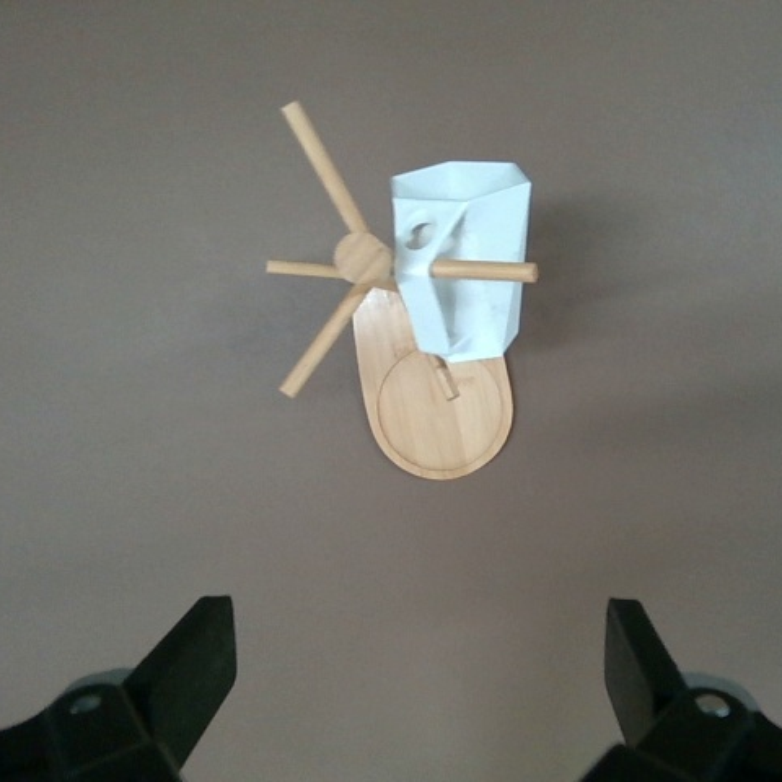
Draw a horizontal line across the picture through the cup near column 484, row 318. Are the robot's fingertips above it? No.
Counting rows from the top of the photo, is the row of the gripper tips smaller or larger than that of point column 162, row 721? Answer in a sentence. The row number is smaller for the gripper tips.
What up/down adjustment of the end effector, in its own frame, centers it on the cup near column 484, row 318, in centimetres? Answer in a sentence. It's 9.0 centimeters up in the gripper's frame.
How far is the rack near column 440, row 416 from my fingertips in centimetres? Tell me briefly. Around 43.8 centimeters, I'd say.
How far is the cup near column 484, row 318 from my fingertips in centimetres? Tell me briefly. Around 23.4 centimeters, I'd say.
